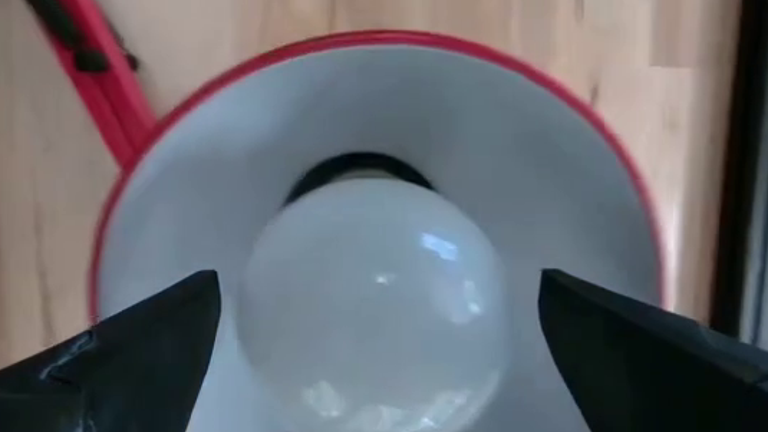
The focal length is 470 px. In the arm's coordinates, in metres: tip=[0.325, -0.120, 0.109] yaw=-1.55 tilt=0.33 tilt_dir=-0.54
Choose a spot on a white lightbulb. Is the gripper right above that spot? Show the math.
White lightbulb: at (371, 307)
Spot straight below the gripper: (381, 288)
Offset right in the image ≈ -0.008 m
Offset up in the image ≈ 0.001 m
Image right, in the arm's axes = (cos(yaw), sin(yaw)) = (cos(-1.55), sin(-1.55)) = (0.021, -1.000)
Image up, in the arm's axes = (-sin(yaw), cos(yaw)) = (1.000, 0.021)
Move = offset right × image right + offset up × image up = -0.008 × (0.021, -1.000) + 0.001 × (1.000, 0.021) = (0.001, 0.008) m
Target = tip + move = (0.325, -0.120) + (0.001, 0.008) = (0.326, -0.112) m
Distance to move = √(0.001² + 0.008²) = 0.008 m
Lined up (within 0.02 m)? 0.008 < 0.02, so yes
